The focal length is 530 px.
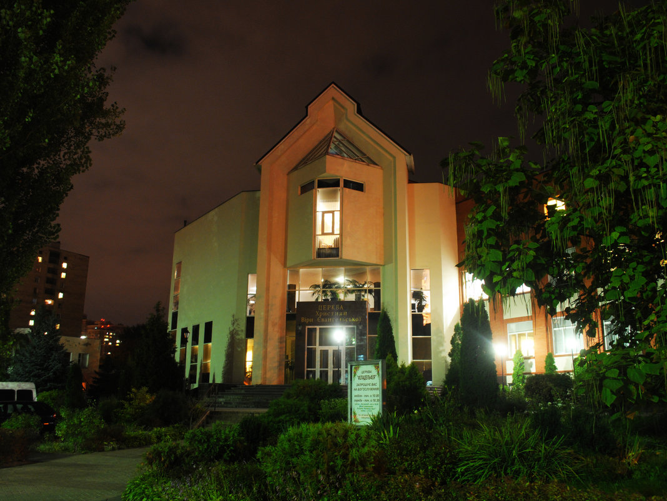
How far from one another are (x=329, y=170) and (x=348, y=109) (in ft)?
15.9

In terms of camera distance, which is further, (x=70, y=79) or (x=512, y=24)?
(x=70, y=79)

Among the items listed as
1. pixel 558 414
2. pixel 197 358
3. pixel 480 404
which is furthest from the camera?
pixel 197 358

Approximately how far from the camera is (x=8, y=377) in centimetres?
3232

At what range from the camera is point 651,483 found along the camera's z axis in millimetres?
7744

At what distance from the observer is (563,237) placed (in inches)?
241

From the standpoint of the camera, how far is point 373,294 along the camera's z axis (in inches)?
1140

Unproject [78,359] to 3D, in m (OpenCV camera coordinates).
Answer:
(-19.73, 8.45, 40.95)

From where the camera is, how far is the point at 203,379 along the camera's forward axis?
109ft

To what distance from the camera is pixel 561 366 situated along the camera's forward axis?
2464cm

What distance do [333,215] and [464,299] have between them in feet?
28.4

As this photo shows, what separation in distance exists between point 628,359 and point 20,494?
9.99m

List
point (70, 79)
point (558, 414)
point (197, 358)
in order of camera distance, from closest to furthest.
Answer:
point (558, 414)
point (70, 79)
point (197, 358)

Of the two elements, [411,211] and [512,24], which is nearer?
[512,24]

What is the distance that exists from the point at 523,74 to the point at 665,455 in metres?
7.06

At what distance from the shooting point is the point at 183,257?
38.6 m

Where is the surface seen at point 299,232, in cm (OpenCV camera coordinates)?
(-190, -97, 2956)

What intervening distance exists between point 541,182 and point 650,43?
1.88 metres

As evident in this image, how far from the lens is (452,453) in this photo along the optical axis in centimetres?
788

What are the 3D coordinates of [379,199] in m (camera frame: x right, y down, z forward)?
(2.56, -2.83, 29.79)

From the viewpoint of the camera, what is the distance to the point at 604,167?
18.2 ft

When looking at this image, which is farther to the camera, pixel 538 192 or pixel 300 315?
pixel 300 315

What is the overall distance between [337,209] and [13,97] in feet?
61.2
